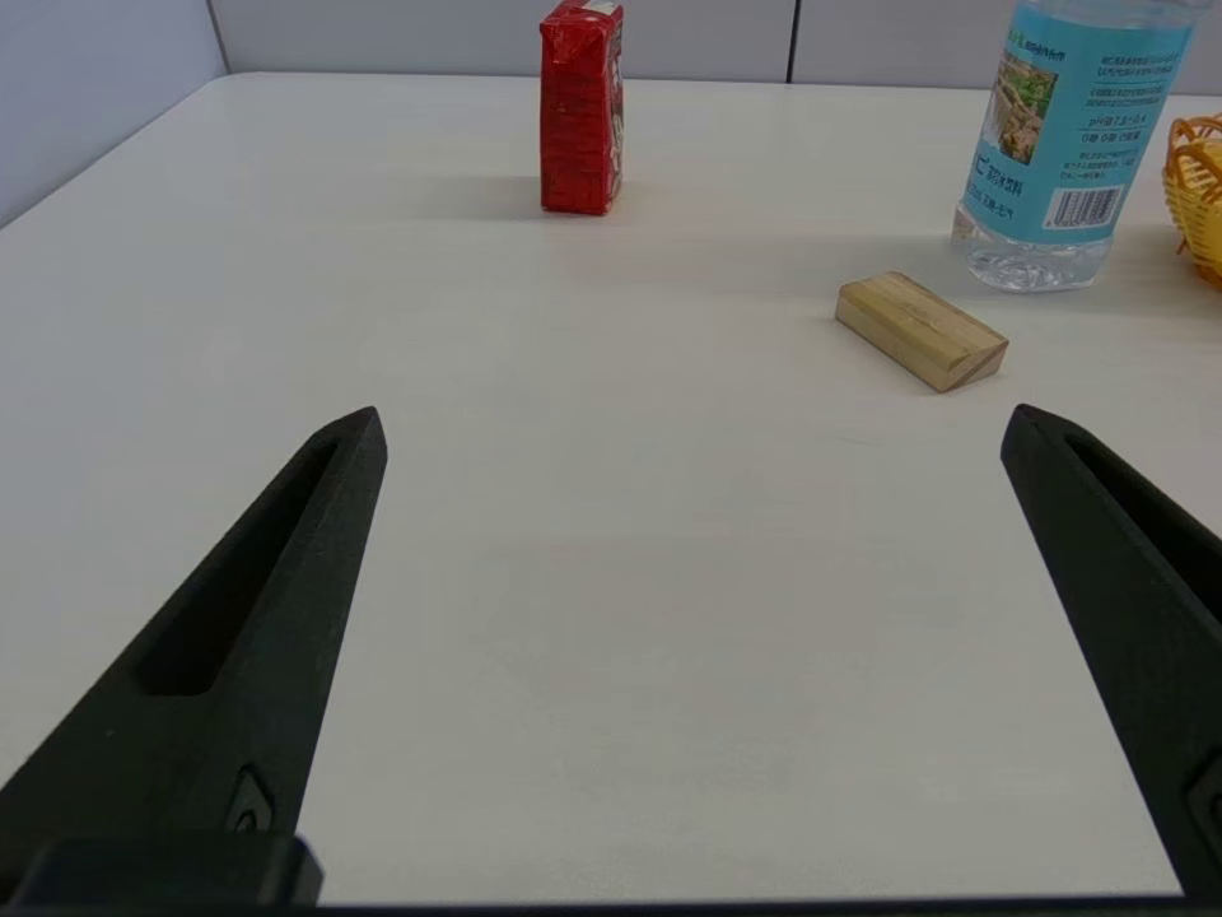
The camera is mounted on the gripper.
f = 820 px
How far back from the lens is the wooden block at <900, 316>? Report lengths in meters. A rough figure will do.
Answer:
0.31
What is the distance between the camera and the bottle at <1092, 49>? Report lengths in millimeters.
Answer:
295
